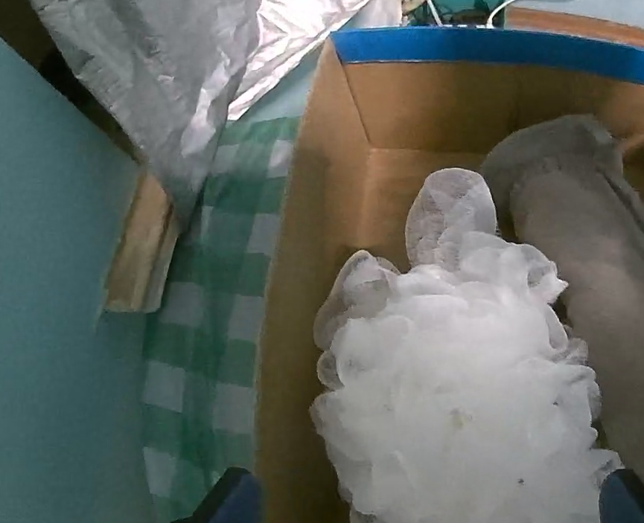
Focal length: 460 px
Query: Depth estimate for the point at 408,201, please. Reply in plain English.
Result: The range from the camera to the point at 408,201 is 28.7 centimeters.
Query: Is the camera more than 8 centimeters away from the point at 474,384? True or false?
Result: true
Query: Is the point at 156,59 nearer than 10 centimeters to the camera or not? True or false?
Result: false
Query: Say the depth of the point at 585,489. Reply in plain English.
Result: The z-distance from the camera to the point at 585,489 is 12.6 centimeters.
